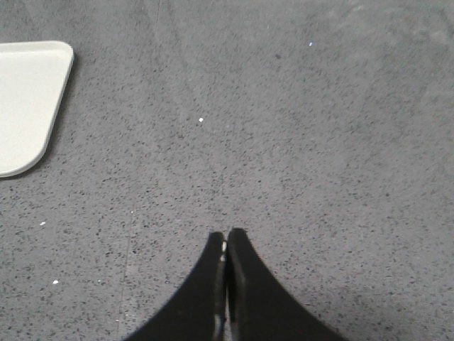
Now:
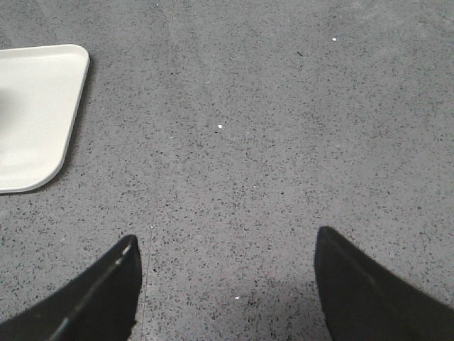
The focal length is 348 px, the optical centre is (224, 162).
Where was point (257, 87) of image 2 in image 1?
[237, 85]
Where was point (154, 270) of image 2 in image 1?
[134, 251]
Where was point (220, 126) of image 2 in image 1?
[201, 119]
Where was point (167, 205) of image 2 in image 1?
[147, 191]
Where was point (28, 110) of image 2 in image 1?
[11, 102]
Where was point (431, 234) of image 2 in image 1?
[398, 218]
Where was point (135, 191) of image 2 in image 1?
[117, 178]
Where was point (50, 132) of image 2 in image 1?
[32, 122]
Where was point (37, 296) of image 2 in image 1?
[16, 276]
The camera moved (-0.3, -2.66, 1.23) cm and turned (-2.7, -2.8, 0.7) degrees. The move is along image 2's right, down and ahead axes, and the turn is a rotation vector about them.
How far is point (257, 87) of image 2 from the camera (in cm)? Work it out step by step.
In image 1: (237, 85)
Lens distortion: small
With the camera's turn undone = (237, 85) rotated by (2.7, 2.8, -0.7) degrees = (253, 67)
Parallax in y = 67 - 87 = -20 px
Pixels from centre = 67 - 162 = -95 px
Depth = (focal length * move down - pixels from centre * move ahead) / parallax = (348 * (-2.66) - (-95) * 1.23) / (-20) = (-925.68 - (-116.85)) / (-20) = -808.83 / (-20) = 40.4 cm
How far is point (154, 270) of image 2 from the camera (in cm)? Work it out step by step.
In image 1: (134, 251)
Lens distortion: small
With the camera's turn undone = (134, 251) rotated by (2.7, 2.8, -0.7) degrees = (154, 234)
Parallax in y = 234 - 270 = -36 px
Pixels from centre = 234 - 162 = 72 px
Depth = (focal length * move down - pixels from centre * move ahead) / parallax = (348 * (-2.66) - 72 * 1.23) / (-36) = (-925.68 - 88.56) / (-36) = -1014.24 / (-36) = 28.2 cm
